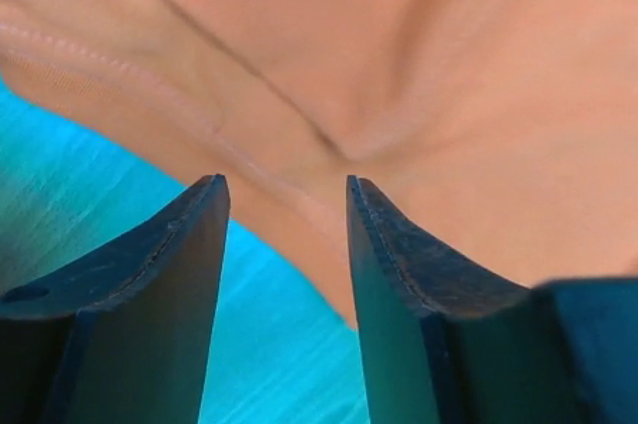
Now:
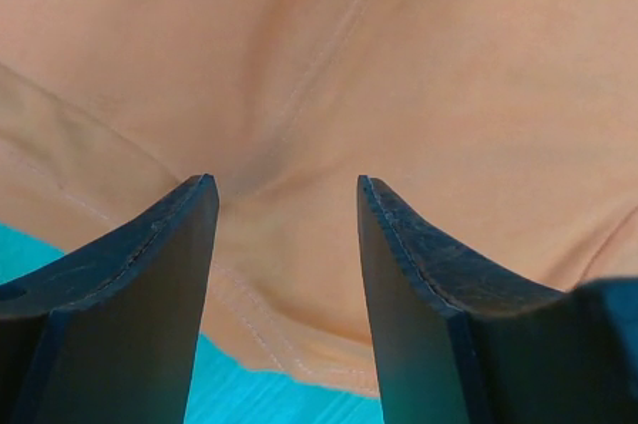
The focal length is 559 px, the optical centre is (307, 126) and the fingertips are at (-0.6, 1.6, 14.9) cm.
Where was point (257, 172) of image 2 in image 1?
[392, 136]
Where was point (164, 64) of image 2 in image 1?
[326, 25]
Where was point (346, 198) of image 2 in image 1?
[465, 167]
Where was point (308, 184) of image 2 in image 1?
[434, 151]
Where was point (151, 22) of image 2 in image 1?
out of view
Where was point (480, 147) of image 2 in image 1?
[592, 130]
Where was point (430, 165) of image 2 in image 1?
[545, 144]
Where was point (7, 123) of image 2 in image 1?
[176, 67]
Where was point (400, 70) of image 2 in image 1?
[533, 50]
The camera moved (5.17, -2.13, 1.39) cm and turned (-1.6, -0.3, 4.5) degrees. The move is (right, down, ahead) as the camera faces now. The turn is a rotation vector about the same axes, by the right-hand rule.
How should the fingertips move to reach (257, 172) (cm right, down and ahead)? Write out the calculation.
Match in image 1: (392, 136)
Lens distortion: small
Corrected for the turn = (392, 136) rotated by (1.6, 0.3, -4.5) degrees = (395, 114)
Shift in x = 395 - 257 = 138 px
Pixels from centre = 395 - 307 = 88 px
Depth = (focal length * move right - pixels from centre * move ahead) / shift = (559 * 5.17 - 88 * 1.39) / 138 = (2890.03 - 122.32) / 138 = 2767.71 / 138 = 20.1 cm
Right of the camera = (x - centre x) * depth / focal length = (257 - 307) * 20.1 / 559 = -1.8 cm
Down from the camera = (y - centre y) * depth / focal length = (172 - 126) * 20.1 / 559 = 1.7 cm
Offset = (right, down, depth) - fingertips = (-1.8, 1.7, 20.1) - (-0.6, 1.6, 14.9) = (-1.2, 0.1, 5.2) cm
Would closing now pinch that exact spot? no
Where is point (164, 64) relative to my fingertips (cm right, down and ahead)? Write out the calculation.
Match in image 1: (326, 25)
Lens distortion: small
Corrected for the turn = (326, 25) rotated by (1.6, 0.3, -4.5) degrees = (320, 7)
Shift in x = 320 - 164 = 156 px
Pixels from centre = 320 - 307 = 13 px
Depth = (focal length * move right - pixels from centre * move ahead) / shift = (559 * 5.17 - 13 * 1.39) / 156 = (2890.03 - 18.07) / 156 = 2871.96 / 156 = 18.4 cm
Right of the camera = (x - centre x) * depth / focal length = (164 - 307) * 18.4 / 559 = -4.7 cm
Down from the camera = (y - centre y) * depth / focal length = (64 - 126) * 18.4 / 559 = -2.0 cm
Offset = (right, down, depth) - fingertips = (-4.7, -2.0, 18.4) - (-0.6, 1.6, 14.9) = (-4.1, -3.6, 3.5) cm
Would closing now pinch that exact spot? no
